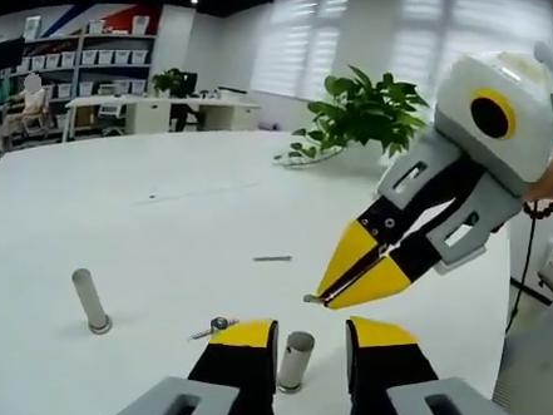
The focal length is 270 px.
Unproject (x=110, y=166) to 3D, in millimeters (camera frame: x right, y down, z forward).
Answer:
(-425, -102, 575)

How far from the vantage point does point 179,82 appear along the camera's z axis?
117.49 inches

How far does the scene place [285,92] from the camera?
11.383 ft

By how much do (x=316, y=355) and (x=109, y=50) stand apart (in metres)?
5.359

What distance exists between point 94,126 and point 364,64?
4.258 metres

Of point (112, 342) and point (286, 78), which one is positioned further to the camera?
point (286, 78)

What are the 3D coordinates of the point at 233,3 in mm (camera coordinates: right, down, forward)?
(-1001, -4075, 4127)

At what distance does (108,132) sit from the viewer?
12.176 feet

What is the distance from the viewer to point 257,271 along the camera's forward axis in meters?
0.329

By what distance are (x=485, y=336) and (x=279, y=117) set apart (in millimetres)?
3690

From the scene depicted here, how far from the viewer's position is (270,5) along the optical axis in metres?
3.533

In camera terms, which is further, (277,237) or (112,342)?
(277,237)

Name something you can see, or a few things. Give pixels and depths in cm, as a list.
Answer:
- spare cotter pin [273,257]: 36.0 cm
- short tube [292,361]: 16.6 cm

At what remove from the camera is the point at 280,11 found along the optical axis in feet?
11.069

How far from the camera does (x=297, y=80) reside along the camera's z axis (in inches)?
128.94

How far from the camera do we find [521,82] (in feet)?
0.217

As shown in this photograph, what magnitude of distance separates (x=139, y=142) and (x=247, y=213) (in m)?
0.594

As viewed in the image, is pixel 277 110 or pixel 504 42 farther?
pixel 277 110
